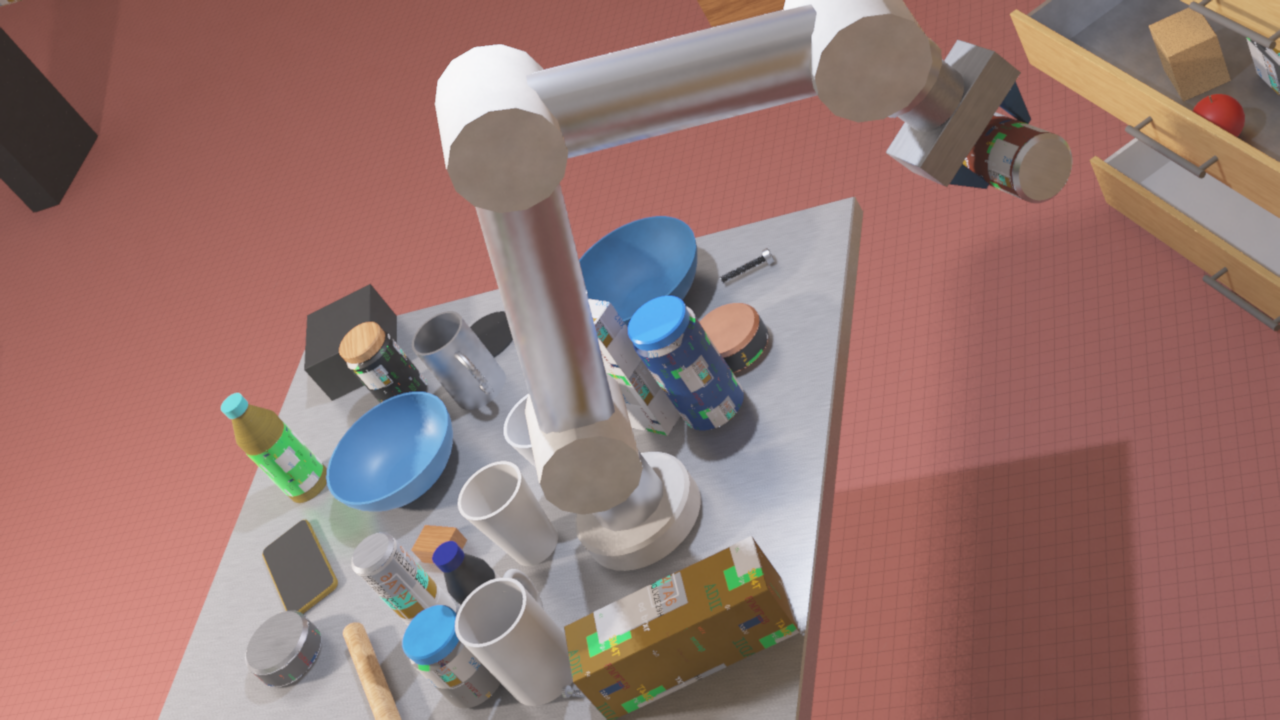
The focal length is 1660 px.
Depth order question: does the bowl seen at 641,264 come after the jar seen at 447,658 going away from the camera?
Yes.
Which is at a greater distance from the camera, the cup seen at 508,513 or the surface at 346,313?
The surface at 346,313.
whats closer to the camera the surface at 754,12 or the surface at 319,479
The surface at 319,479.
